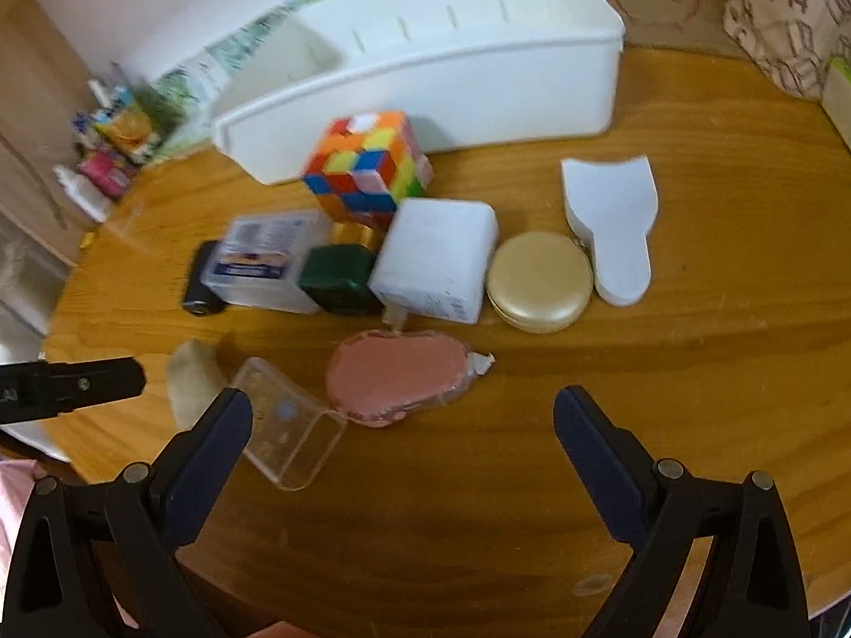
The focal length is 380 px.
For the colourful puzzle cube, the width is seventy-six millimetres.
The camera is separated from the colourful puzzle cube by two hundred millimetres.
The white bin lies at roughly one hundred seventy-four millimetres from the camera.
